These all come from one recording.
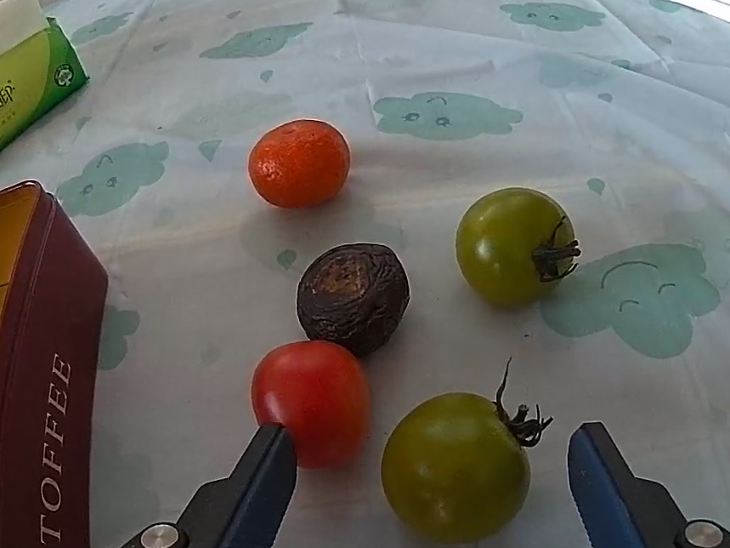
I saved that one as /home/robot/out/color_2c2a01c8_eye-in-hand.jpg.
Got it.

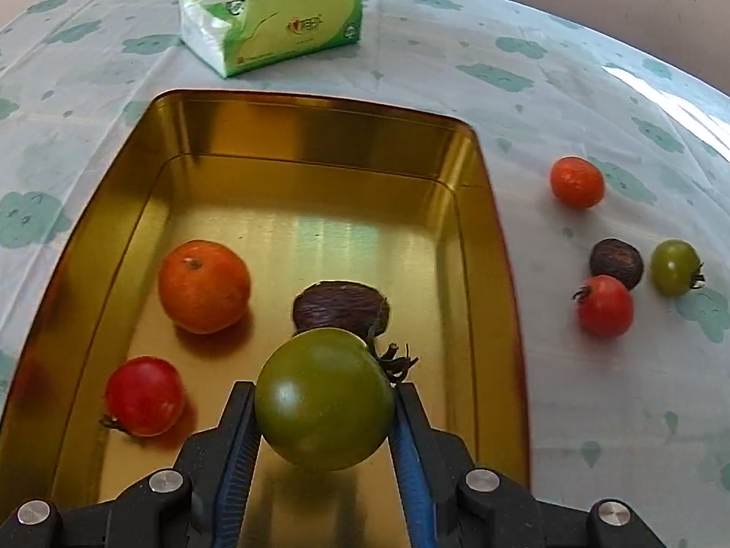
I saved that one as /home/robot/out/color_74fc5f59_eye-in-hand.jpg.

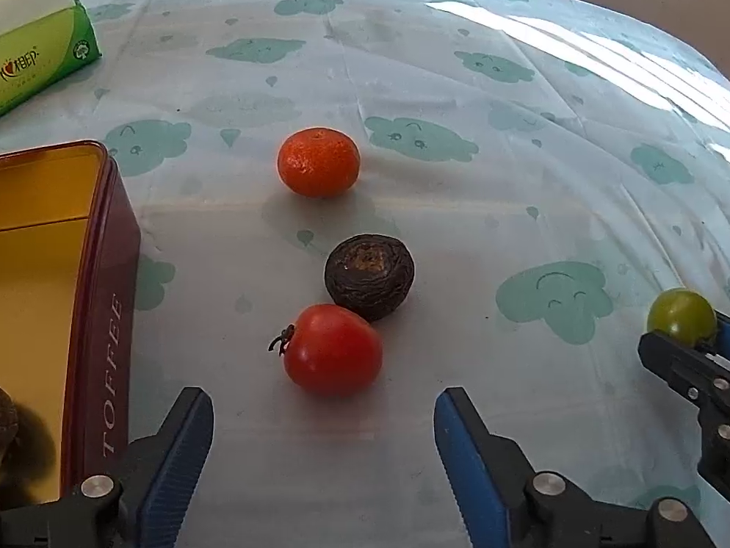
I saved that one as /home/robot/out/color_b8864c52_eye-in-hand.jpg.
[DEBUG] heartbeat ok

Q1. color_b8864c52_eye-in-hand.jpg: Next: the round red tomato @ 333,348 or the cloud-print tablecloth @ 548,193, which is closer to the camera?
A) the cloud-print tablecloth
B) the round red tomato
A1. B) the round red tomato

